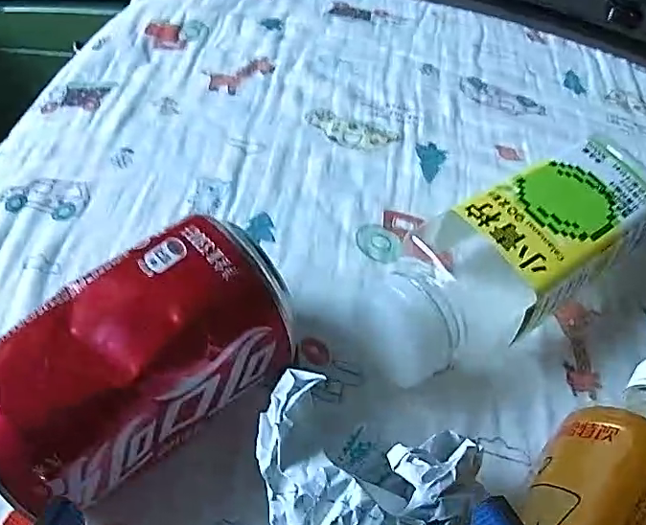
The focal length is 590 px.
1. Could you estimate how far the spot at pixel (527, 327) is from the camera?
I'd estimate 22.5 cm.
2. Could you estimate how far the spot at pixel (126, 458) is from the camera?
I'd estimate 17.0 cm.
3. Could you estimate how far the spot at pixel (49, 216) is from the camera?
I'd estimate 27.6 cm.
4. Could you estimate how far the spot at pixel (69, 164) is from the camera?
I'd estimate 30.0 cm.
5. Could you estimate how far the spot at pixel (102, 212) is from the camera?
I'd estimate 27.8 cm.
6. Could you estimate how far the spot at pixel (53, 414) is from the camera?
I'd estimate 15.5 cm.
